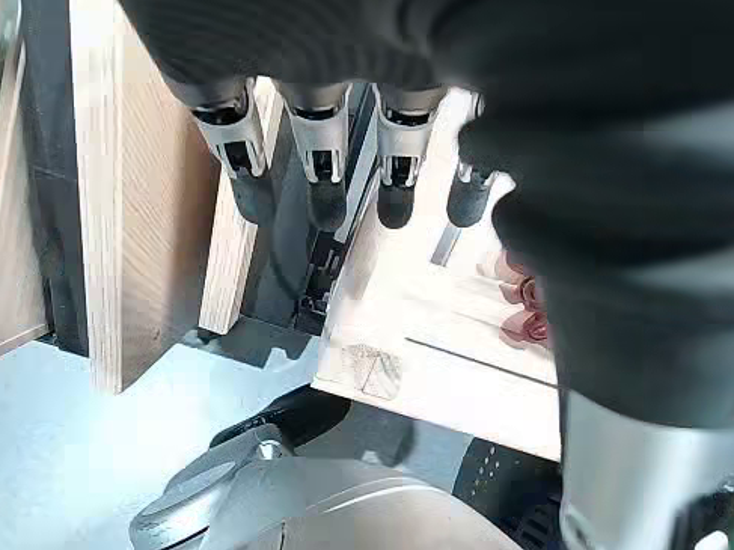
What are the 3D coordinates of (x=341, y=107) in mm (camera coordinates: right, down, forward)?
(-8, -49, 147)

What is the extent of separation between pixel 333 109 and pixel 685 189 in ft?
0.371

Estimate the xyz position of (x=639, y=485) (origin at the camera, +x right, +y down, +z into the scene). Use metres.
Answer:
(0.039, 0.030, 0.065)

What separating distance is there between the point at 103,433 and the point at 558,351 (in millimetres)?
785

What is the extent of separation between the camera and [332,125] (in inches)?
5.95

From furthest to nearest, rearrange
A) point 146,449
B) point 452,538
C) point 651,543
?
1. point 146,449
2. point 452,538
3. point 651,543

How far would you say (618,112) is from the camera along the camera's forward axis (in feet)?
0.155

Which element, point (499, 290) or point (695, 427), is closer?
point (695, 427)

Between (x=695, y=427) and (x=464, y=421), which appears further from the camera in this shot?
(x=464, y=421)

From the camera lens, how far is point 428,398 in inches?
9.43

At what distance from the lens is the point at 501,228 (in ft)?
0.221

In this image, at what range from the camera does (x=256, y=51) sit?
0.078m

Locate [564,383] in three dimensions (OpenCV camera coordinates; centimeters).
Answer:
(2.9, 1.6, 6.9)

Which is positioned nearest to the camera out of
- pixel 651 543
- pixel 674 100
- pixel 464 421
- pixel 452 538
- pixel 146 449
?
pixel 674 100

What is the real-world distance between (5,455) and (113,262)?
644 mm

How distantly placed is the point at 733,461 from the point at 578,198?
4.0cm

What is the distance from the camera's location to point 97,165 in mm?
196

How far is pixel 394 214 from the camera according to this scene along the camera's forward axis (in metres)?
0.185

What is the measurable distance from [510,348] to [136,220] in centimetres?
20.8

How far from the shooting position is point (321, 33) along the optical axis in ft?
0.223

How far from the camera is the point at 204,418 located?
72.5 cm

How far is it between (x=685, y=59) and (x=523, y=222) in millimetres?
23

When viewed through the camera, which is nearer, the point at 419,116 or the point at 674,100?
the point at 674,100
